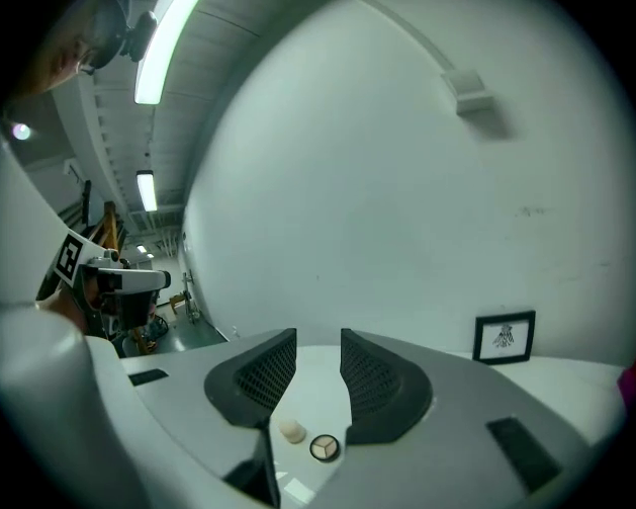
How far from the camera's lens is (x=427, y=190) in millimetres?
272

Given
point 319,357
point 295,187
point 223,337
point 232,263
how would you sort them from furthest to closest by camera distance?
point 223,337, point 232,263, point 295,187, point 319,357

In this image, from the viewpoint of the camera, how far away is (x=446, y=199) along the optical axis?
0.825 feet

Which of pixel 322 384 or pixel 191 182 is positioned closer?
pixel 322 384

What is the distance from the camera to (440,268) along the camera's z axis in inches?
11.14

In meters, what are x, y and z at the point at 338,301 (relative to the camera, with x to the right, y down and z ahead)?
(0.064, 0.148, 0.472)

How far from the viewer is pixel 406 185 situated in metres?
0.296

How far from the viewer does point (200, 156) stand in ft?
3.834

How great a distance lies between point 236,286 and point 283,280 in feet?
1.914

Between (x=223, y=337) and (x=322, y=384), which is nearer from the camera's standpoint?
(x=322, y=384)

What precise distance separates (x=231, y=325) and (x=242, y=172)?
138.7cm

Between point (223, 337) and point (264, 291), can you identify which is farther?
point (223, 337)

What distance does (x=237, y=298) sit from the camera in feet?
3.375

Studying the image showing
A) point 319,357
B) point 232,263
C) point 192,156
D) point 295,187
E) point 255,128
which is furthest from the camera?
point 192,156

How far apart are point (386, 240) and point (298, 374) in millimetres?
422

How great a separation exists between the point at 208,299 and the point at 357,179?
229.7 centimetres

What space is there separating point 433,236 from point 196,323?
13.062ft

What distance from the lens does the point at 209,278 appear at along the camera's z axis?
1.484m

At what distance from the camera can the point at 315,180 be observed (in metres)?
0.440

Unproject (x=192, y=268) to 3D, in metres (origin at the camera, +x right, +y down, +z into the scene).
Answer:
(-2.226, 0.246, 2.262)

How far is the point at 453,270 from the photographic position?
265 millimetres

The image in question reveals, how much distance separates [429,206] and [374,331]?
1.176ft

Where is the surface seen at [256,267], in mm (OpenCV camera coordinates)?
(-316, 67, 750)
